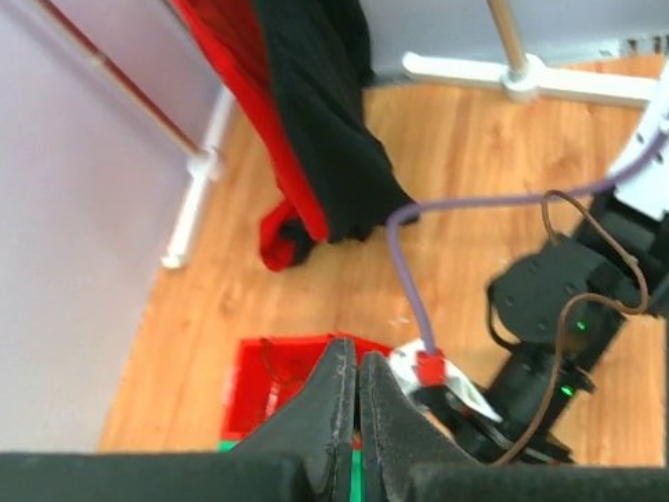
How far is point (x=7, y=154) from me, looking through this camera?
Close to 72.7 centimetres.
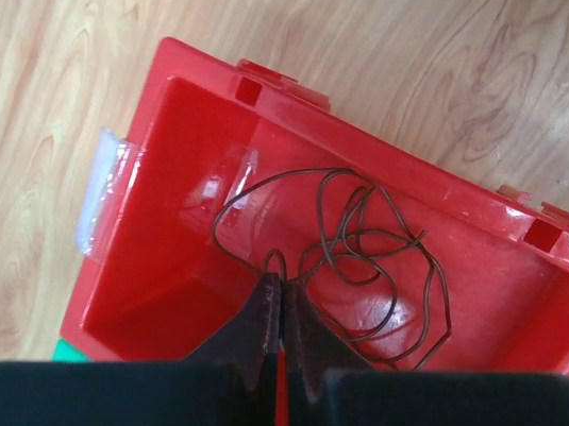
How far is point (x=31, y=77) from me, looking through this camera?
Close to 26.2 centimetres.
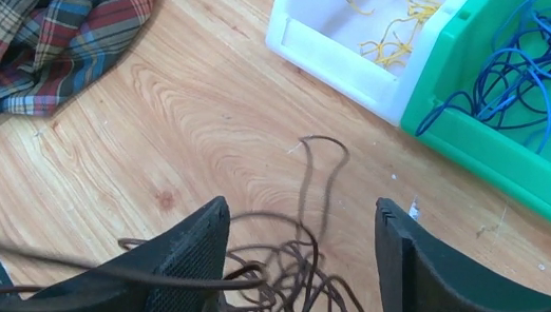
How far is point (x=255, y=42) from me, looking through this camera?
Close to 38.0 centimetres.
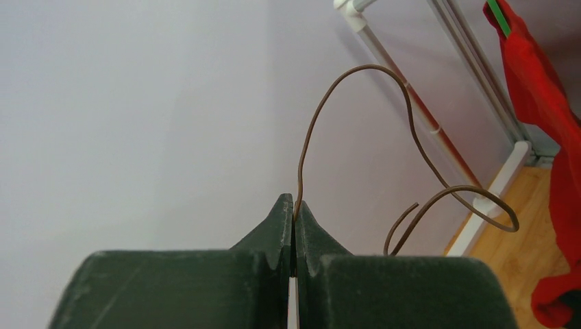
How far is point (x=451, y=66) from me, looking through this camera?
Close to 62.6 centimetres.
